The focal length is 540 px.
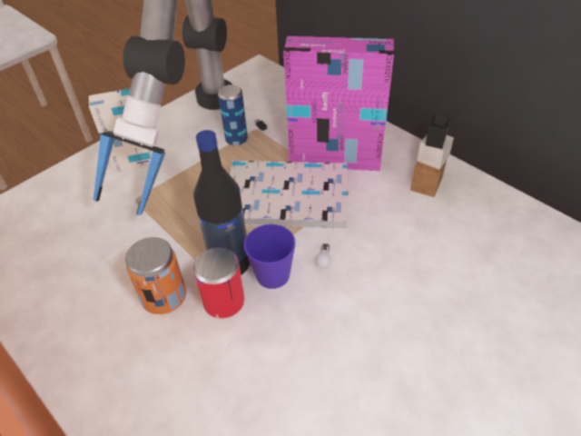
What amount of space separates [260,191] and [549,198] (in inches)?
24.67

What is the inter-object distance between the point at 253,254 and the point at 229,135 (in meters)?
0.364

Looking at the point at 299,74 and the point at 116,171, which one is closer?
the point at 299,74

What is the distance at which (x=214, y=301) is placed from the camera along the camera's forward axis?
888 mm

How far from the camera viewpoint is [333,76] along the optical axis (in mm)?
1008

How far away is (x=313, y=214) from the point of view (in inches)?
41.73

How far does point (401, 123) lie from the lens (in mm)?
1374

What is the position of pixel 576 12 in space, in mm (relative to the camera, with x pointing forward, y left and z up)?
(924, -489, 352)

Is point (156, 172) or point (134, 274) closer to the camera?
point (134, 274)

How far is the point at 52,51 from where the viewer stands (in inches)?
76.42

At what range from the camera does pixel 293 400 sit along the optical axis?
2.717 feet

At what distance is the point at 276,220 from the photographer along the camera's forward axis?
106.0cm

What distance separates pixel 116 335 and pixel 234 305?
0.680 ft

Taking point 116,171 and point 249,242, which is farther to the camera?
point 116,171

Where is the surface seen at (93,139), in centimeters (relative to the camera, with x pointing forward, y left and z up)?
(226.0, 82.7, 32.9)

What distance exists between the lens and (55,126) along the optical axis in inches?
91.67

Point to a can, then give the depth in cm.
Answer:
[219, 282], 85.2 cm

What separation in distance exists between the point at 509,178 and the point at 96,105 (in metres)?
0.902
